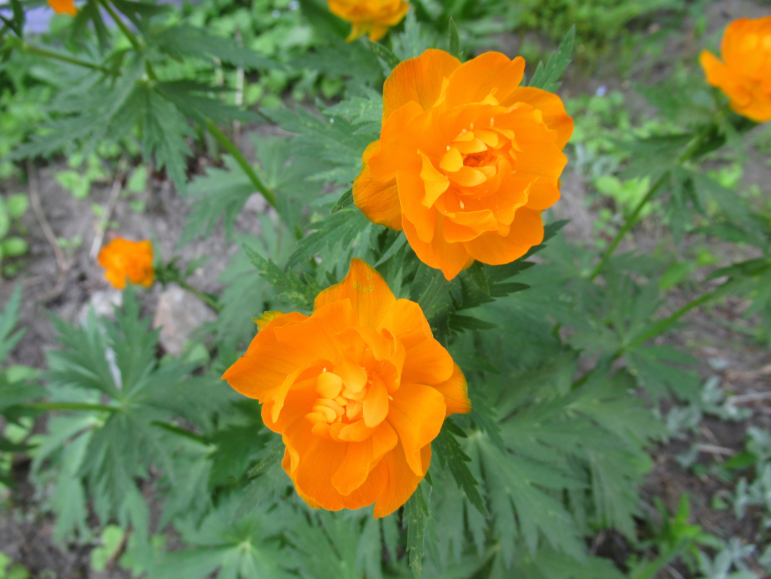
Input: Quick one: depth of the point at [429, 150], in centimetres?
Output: About 10.1 cm.
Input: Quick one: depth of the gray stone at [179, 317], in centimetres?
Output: About 28.1 cm.
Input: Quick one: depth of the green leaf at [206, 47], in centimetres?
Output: About 17.0 cm.
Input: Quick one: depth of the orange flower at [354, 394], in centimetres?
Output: About 9.7 cm.
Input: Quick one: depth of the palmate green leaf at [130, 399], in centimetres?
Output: About 18.0 cm.
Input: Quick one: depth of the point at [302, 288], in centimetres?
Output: About 11.2 cm.
